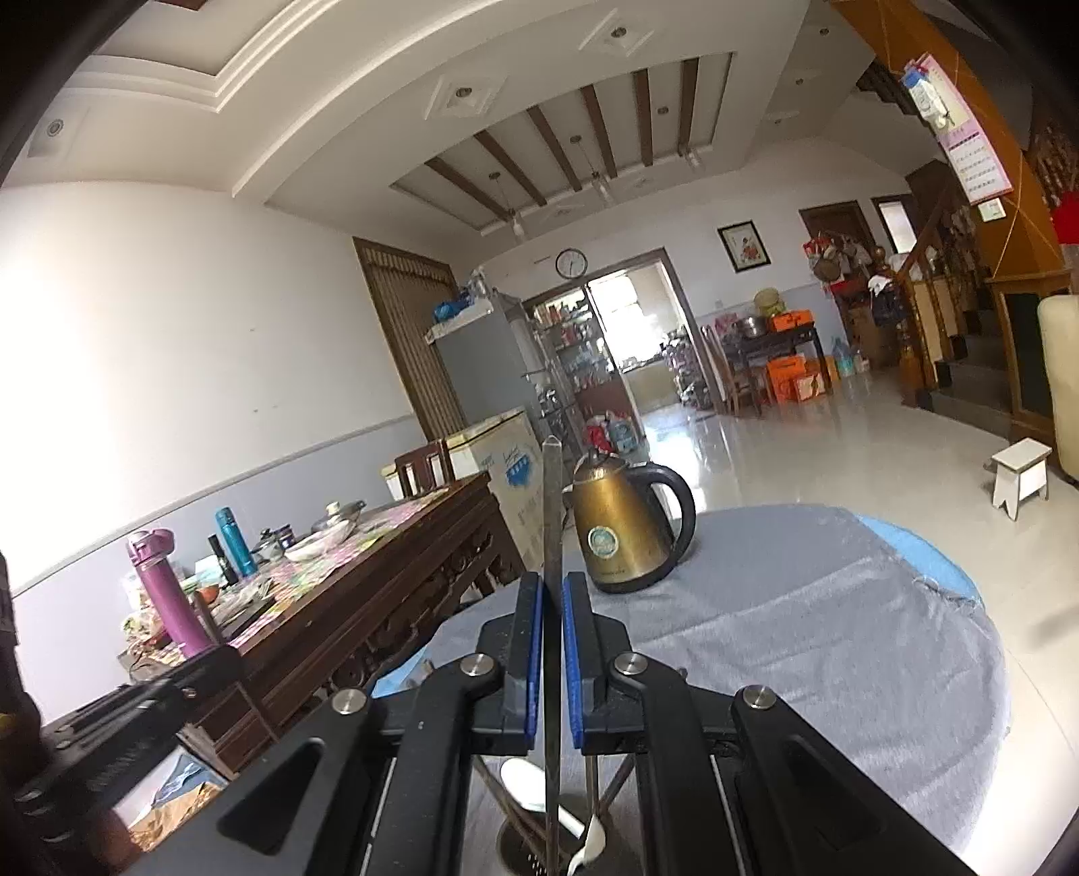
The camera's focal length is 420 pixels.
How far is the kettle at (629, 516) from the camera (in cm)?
68.8
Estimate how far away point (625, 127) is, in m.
2.50
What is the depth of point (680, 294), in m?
4.27
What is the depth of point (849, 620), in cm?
36.7
